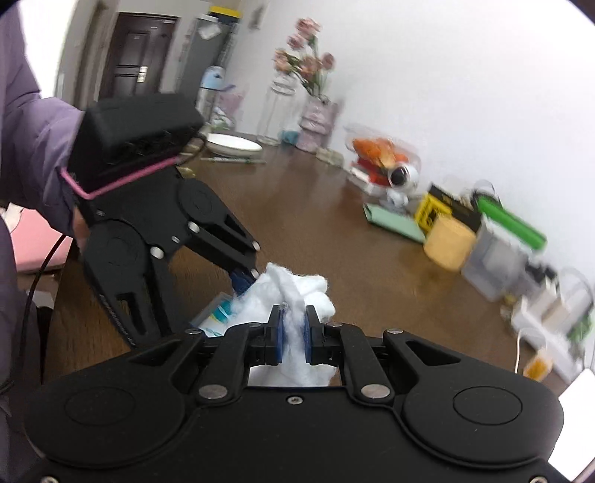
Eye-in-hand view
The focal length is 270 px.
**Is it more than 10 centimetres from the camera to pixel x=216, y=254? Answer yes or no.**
Yes.

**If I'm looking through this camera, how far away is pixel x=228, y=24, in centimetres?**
233

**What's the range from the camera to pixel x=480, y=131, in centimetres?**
56

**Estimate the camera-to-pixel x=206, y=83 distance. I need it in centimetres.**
79

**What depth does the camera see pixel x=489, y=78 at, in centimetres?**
50

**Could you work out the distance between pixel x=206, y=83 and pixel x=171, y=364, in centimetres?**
96

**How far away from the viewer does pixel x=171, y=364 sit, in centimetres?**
7

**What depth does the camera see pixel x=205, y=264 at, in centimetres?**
29

